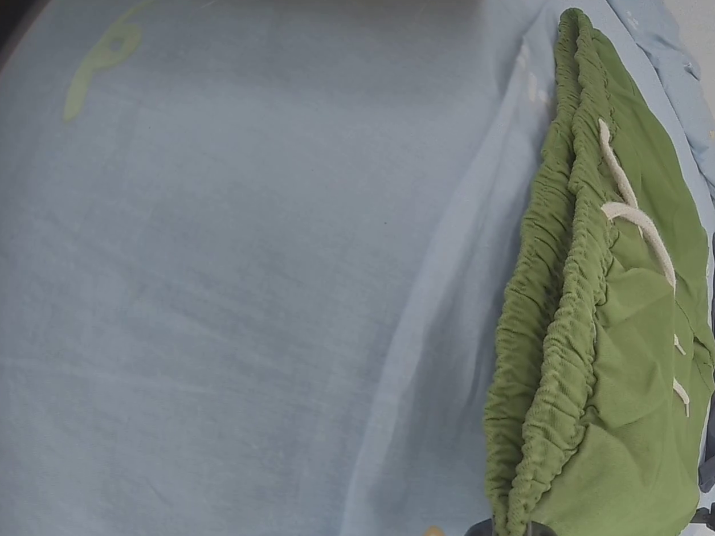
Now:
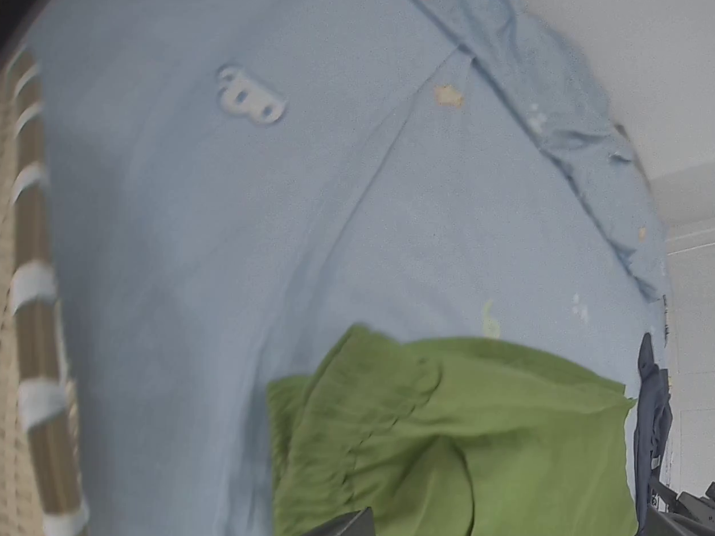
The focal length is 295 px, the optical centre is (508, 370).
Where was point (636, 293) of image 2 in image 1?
[706, 192]
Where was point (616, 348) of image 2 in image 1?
[697, 213]
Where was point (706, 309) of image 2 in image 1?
out of view
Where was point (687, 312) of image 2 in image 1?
out of view
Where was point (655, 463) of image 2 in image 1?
out of view
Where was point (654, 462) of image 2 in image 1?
out of view
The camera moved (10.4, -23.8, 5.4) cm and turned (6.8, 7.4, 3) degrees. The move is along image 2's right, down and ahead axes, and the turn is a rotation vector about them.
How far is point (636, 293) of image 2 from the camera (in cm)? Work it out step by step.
Same point in image 1: (706, 192)
Lens distortion: too large to triangulate
Estimated depth ≈ 71.3 cm
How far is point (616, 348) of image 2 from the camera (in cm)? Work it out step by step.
Same point in image 1: (697, 213)
Lens distortion: too large to triangulate
Estimated depth ≈ 52.8 cm
